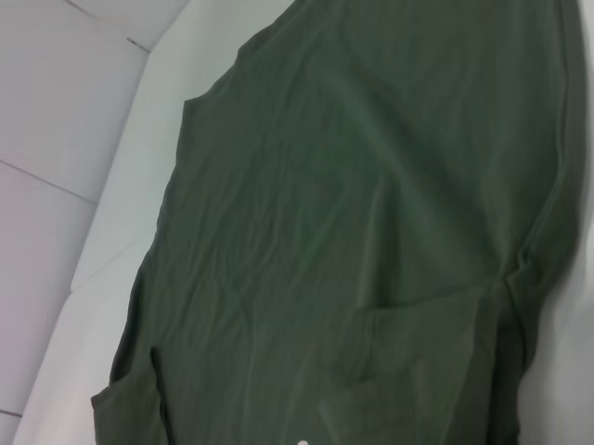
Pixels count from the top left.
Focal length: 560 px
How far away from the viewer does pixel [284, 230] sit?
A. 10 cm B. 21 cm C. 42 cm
C
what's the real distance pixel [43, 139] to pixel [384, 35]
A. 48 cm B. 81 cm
B
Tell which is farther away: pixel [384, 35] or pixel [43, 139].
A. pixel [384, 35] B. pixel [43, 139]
B
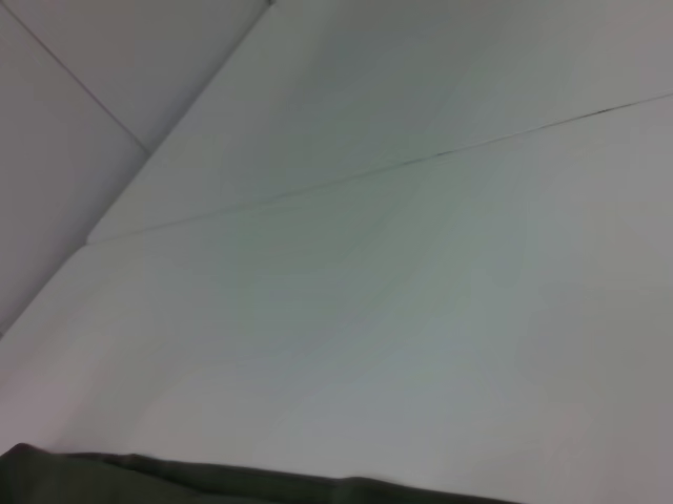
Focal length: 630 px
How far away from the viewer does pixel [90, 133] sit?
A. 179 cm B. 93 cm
B
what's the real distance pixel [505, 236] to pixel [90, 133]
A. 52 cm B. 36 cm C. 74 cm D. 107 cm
C
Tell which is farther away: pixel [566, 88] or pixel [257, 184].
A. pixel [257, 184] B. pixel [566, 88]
A
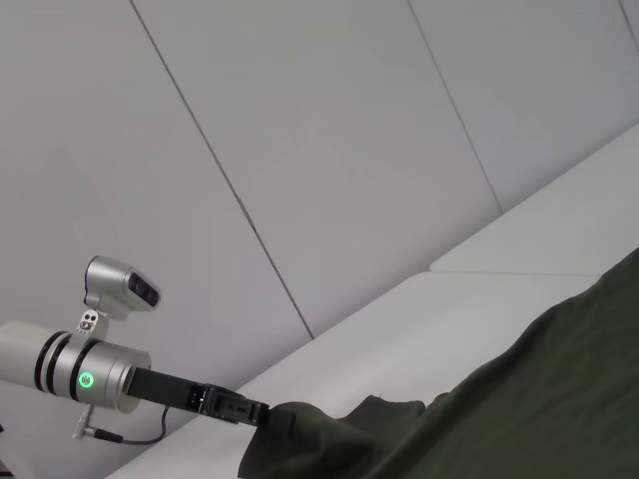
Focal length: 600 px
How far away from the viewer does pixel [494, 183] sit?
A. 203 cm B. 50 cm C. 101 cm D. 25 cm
C
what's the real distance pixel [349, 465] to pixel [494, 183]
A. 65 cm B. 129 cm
A
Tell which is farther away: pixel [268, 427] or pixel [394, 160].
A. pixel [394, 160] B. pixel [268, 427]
A
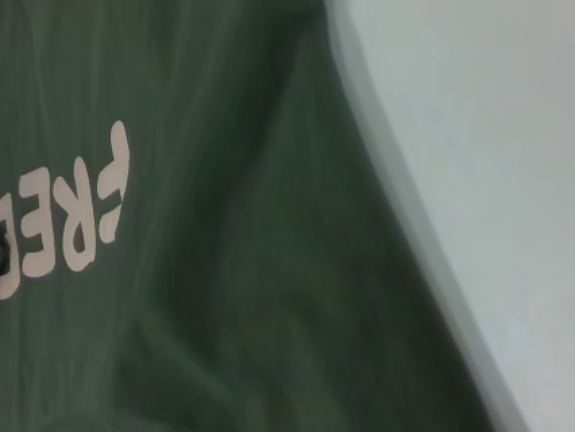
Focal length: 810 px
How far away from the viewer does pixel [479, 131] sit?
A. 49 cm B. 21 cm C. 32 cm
B
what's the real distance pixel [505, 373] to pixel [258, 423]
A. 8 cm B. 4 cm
A
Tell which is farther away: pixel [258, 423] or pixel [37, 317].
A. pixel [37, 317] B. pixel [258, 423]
A
